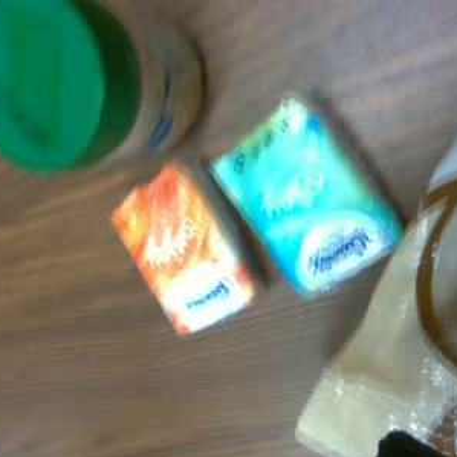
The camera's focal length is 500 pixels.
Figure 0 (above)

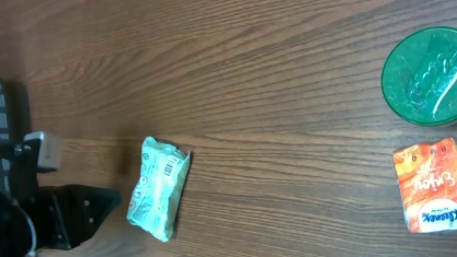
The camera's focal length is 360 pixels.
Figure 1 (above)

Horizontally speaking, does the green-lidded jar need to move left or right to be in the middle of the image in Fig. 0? right
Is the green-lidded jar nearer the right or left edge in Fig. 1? right
